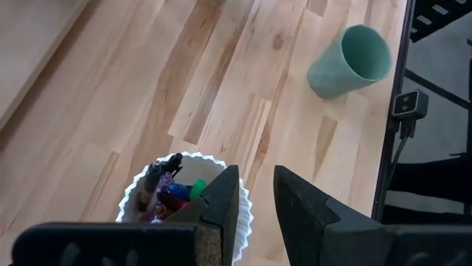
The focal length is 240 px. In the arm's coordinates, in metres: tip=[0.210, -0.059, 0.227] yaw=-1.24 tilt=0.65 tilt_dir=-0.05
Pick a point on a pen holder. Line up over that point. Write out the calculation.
Pen holder: pixel (203, 167)
Going straight down, the gripper lands at: (199, 189)
Gap right in the picture: about -0.010 m
Gap up in the picture: about 0.017 m
Picture right, in the arm's axes = (cos(yaw), sin(yaw)) = (cos(-1.24), sin(-1.24)) = (0.325, -0.946)
Picture up, in the arm's axes = (-sin(yaw), cos(yaw)) = (0.946, 0.325)
Move = gap right * picture right + gap up * picture up = -0.010 * (0.325, -0.946) + 0.017 * (0.946, 0.325) = (0.013, 0.015) m
Target = tip + move = (0.210, -0.059) + (0.013, 0.015) = (0.223, -0.044) m
Length of the move = sqrt(0.013^2 + 0.015^2) = 0.01985 m
Lined up already (within 0.02 m)? 0.01985 < 0.02, so yes
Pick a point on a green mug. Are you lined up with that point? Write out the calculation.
Green mug: pixel (344, 73)
Going straight down, the gripper lands at: (199, 189)
Gap right in the picture: about 0.188 m
Gap up in the picture: about 0.159 m
Picture right, in the arm's axes = (cos(yaw), sin(yaw)) = (cos(-1.24), sin(-1.24)) = (0.325, -0.946)
Picture up, in the arm's axes = (-sin(yaw), cos(yaw)) = (0.946, 0.325)
Move = gap right * picture right + gap up * picture up = 0.188 * (0.325, -0.946) + 0.159 * (0.946, 0.325) = (0.212, -0.126) m
Target = tip + move = (0.210, -0.059) + (0.212, -0.126) = (0.422, -0.185) m
Length of the move = sqrt(0.212^2 + (-0.126)^2) = 0.247 m
Lined up (within 0.02 m)? 0.247 >= 0.02, so no
